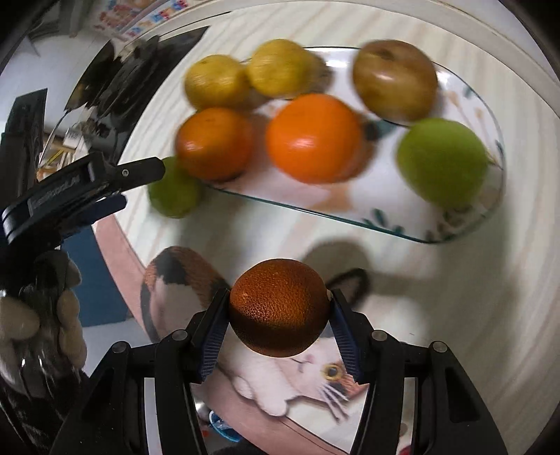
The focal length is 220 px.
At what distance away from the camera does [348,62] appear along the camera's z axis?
130mm

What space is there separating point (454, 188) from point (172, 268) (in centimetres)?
23.9

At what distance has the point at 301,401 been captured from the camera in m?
0.140

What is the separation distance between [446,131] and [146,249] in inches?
11.55

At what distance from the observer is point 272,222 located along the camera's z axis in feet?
0.529

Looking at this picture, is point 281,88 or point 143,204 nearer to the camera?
point 281,88

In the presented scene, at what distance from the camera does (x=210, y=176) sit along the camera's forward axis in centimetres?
14.6

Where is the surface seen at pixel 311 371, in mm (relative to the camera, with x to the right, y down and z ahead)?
(24, 101, 140)

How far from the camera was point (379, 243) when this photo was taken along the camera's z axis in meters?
0.131

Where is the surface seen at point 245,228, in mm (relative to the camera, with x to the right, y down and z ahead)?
(-27, -8, 170)

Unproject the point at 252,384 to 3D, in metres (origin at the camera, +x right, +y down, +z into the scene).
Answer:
(-0.023, 0.128, 0.158)

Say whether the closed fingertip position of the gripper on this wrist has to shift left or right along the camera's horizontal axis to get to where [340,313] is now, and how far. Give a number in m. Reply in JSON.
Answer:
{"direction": "right", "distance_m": 0.026}

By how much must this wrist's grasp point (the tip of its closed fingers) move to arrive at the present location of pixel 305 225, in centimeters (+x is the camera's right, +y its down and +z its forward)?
(1.7, -4.5, 2.2)

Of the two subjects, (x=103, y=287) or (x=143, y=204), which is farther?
(x=103, y=287)

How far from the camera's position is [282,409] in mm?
145

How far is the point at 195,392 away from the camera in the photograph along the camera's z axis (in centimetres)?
18.4

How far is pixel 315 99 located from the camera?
104 mm

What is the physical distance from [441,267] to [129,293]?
13.36 inches

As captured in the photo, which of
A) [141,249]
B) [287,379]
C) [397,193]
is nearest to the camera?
[397,193]

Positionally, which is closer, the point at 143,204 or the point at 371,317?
the point at 371,317

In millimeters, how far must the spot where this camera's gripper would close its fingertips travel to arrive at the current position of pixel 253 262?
45

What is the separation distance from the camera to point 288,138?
10.9 centimetres

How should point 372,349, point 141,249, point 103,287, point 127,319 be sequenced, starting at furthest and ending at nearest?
1. point 127,319
2. point 103,287
3. point 141,249
4. point 372,349

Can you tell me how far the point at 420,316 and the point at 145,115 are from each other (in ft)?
1.415

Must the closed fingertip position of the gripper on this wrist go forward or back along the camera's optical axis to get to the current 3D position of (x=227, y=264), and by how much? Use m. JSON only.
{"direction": "forward", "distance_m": 0.045}

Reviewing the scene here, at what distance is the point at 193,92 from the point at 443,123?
174 mm

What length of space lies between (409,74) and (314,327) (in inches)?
5.66
